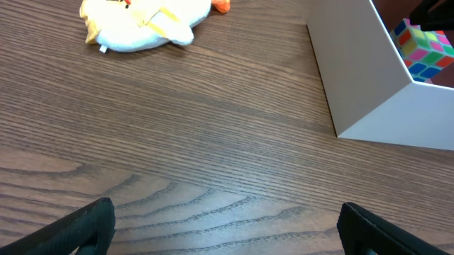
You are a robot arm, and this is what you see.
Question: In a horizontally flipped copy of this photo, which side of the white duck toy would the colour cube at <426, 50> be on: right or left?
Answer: left

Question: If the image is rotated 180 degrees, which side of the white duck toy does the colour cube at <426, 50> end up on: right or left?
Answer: left

